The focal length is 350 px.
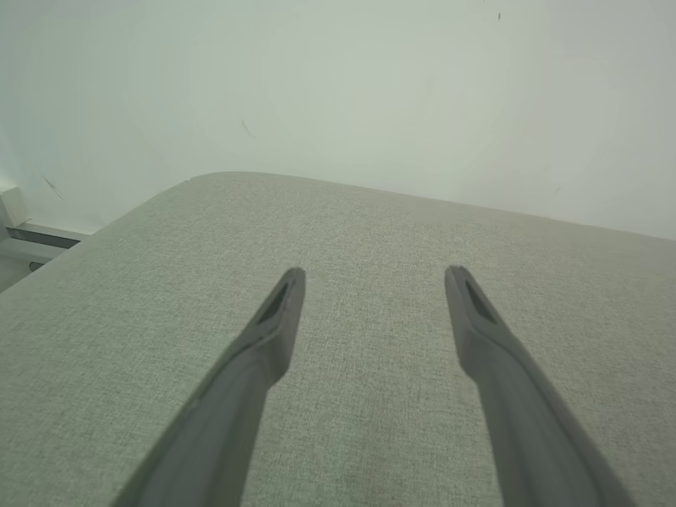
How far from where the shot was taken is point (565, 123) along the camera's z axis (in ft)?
1.763

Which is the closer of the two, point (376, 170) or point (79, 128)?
point (376, 170)

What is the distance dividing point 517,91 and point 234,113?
0.489 m

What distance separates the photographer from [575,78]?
50.7 cm

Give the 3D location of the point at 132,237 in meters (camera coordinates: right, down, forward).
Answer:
(-0.197, -0.015, 0.346)

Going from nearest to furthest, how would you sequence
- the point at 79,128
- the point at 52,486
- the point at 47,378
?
1. the point at 52,486
2. the point at 47,378
3. the point at 79,128

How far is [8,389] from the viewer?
203 mm

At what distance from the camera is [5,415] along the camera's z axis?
18.9 cm

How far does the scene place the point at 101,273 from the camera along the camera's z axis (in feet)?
0.969

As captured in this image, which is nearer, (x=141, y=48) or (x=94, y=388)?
(x=94, y=388)

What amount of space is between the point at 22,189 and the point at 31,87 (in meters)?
0.245

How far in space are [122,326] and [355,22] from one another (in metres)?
0.535

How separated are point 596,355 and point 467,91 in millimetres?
472

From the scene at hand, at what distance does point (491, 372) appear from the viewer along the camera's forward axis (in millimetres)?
72

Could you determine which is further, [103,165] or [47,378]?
[103,165]

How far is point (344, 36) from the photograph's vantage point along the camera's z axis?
0.551m

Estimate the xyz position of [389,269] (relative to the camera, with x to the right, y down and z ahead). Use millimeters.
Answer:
(46, 14, 296)

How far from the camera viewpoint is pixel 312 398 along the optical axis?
198 millimetres

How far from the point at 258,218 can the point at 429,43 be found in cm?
40.3

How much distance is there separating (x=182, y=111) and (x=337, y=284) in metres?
0.553

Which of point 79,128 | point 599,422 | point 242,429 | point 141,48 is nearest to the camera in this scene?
point 242,429

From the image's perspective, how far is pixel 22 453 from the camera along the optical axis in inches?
6.76

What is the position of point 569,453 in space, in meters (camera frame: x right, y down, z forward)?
(0.039, 0.034, 0.051)
